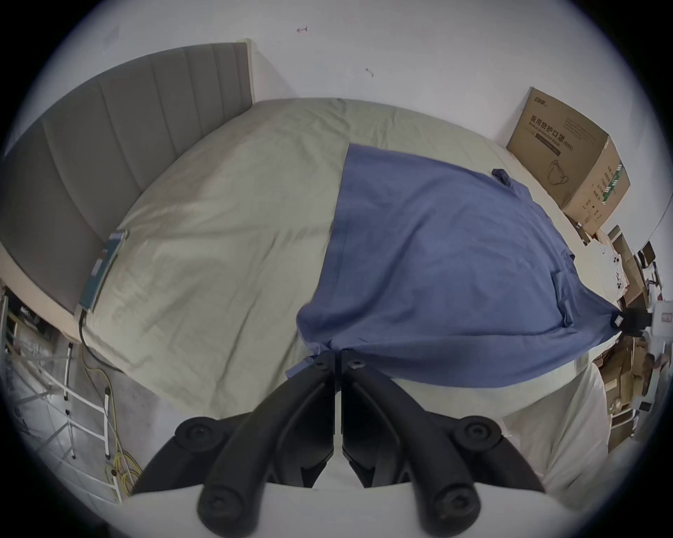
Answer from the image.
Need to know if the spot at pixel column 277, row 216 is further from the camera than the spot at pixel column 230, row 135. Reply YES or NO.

NO

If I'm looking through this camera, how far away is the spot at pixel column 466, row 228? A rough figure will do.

28 cm

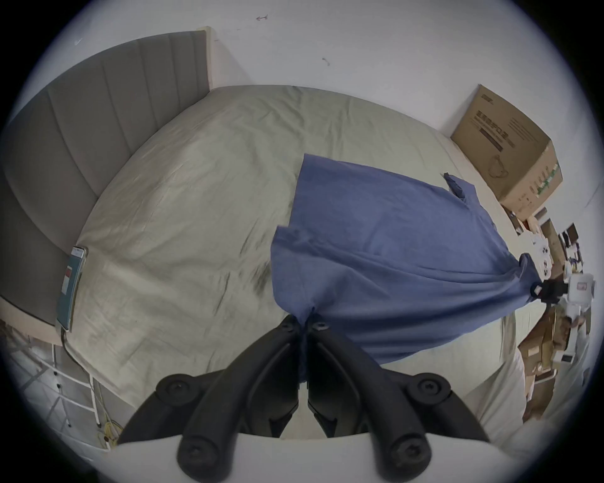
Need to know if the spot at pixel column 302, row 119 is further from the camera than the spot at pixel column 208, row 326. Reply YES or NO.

YES

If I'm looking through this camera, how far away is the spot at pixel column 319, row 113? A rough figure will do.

48 cm

